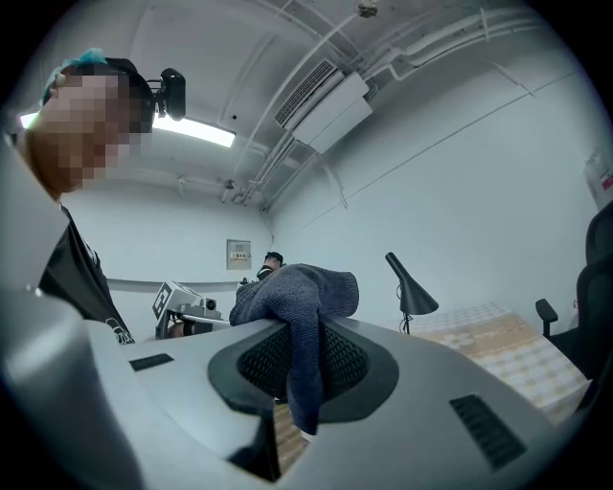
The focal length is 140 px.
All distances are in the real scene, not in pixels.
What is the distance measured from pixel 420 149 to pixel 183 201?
11.305 feet

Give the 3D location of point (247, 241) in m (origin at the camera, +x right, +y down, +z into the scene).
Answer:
(-1.117, -0.035, 2.713)

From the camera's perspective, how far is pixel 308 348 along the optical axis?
88mm

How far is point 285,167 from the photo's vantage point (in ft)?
7.878

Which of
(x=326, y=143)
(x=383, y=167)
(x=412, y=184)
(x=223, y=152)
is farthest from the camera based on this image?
(x=223, y=152)

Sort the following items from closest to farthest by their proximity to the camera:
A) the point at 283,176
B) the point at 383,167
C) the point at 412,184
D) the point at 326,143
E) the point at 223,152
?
the point at 412,184 < the point at 383,167 < the point at 326,143 < the point at 223,152 < the point at 283,176

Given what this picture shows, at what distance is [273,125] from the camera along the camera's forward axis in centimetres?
178.0

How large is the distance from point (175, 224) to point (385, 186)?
9.973 ft

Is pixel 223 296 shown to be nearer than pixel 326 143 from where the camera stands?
No

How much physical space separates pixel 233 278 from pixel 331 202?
6.650 feet

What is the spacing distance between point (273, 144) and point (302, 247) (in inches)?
68.25

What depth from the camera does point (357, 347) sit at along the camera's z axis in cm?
6.1

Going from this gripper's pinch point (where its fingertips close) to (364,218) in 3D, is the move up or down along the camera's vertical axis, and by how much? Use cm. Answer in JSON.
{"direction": "up", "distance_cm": 32.8}

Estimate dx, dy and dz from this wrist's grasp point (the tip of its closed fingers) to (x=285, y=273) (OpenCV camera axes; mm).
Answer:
(-8, -30, 5)

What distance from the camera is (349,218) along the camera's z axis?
1.674 metres

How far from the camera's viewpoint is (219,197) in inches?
100.95

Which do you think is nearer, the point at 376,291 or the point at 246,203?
the point at 376,291

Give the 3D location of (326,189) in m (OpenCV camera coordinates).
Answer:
(0.304, -0.767, 1.989)

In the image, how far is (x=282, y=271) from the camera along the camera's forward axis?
11.4 cm

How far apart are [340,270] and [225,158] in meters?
2.485

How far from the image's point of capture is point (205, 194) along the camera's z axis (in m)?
2.384

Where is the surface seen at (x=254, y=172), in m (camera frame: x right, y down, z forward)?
(-0.942, -1.320, 2.461)

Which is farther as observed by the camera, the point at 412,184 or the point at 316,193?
the point at 316,193

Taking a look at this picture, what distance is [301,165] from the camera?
236.2 cm

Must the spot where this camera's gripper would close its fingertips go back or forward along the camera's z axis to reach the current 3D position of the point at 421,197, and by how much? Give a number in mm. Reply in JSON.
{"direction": "forward", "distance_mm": 959}

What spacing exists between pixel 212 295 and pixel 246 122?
2705 mm

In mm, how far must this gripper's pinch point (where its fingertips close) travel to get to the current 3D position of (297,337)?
22
